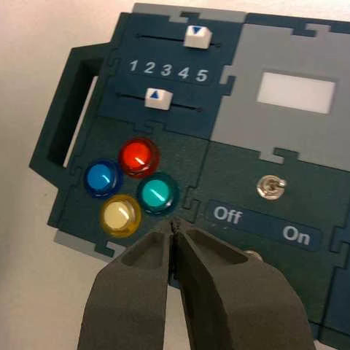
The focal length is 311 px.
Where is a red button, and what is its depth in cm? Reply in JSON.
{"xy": [138, 156], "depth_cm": 23.7}
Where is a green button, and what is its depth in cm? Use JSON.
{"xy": [158, 193], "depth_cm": 22.7}
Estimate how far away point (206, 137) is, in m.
0.234
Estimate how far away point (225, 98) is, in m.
0.237
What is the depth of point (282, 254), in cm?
20.5
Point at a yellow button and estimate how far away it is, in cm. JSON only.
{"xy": [120, 215], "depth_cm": 23.2}
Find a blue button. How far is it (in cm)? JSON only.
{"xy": [102, 178], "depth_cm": 24.1}
